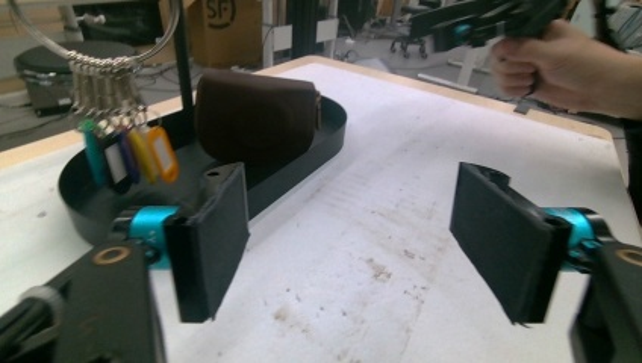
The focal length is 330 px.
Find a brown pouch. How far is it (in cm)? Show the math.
Position in the image: (258, 118)
Edges: (195, 112), (315, 128)
Apparent size = √((315 - 195)² + (128 - 112)²) = 121 px
Physical size ≈ 10.8 cm
Distance = focal length · physical size / apparent size = 330 · 10.8 / 121 = 29.5 cm
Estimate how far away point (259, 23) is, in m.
2.514
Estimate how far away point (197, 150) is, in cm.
34.5
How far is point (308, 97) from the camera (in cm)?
29.5
